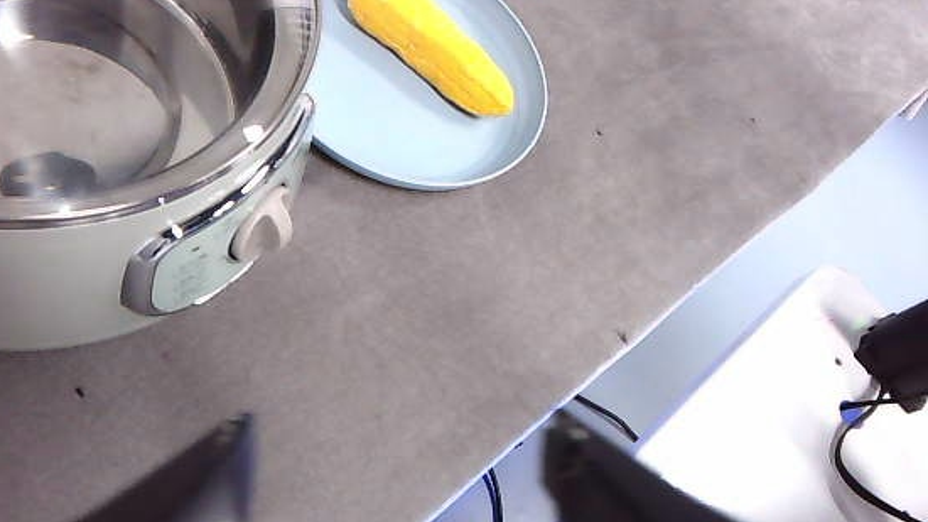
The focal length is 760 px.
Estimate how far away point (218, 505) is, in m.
0.110
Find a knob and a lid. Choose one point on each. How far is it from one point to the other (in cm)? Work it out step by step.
Knob: pixel (265, 230), depth ≈ 33.8 cm
Lid: pixel (102, 85), depth ≈ 40.4 cm
Difference across the image ≈ 12.6 cm
Depth difference = 40.4 − 33.8 = 6.6 cm
Total distance = √(difference across the image² + depth difference²) = √(12.6² + 6.6²) = 14.2 cm
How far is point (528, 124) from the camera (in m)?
0.519
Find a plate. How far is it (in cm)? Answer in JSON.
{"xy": [382, 120], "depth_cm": 49.2}
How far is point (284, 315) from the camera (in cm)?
41.9
